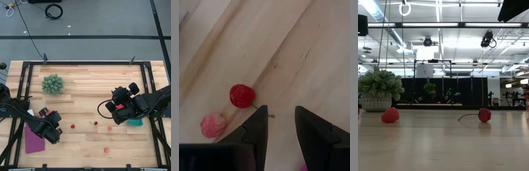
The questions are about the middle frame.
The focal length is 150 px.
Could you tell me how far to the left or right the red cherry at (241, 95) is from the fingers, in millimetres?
37 mm to the left
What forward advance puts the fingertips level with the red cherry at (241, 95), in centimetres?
4.9 cm
